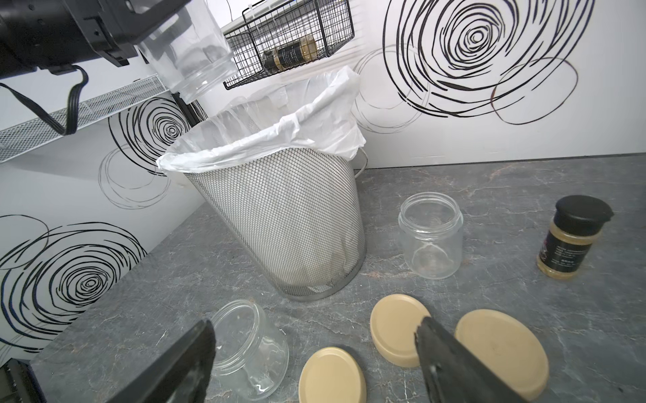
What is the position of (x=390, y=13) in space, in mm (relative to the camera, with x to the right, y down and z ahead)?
(152, -359, 464)

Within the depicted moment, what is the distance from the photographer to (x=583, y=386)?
22.5cm

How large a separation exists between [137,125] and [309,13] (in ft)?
2.085

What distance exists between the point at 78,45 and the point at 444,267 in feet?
1.586

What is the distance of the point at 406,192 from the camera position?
20.71 inches

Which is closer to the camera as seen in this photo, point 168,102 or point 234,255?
point 234,255

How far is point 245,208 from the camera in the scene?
0.903 feet

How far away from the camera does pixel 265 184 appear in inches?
9.98

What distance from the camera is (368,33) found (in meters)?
0.500

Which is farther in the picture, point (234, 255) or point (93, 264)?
point (93, 264)

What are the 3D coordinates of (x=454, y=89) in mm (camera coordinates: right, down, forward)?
(301, -226, 491)

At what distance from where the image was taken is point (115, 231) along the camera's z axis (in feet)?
2.262

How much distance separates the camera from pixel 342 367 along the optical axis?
0.940 feet

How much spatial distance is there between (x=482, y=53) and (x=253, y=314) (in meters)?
0.594

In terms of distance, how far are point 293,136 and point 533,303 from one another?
1.173 feet

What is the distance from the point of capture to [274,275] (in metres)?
0.372

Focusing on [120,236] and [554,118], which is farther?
[120,236]
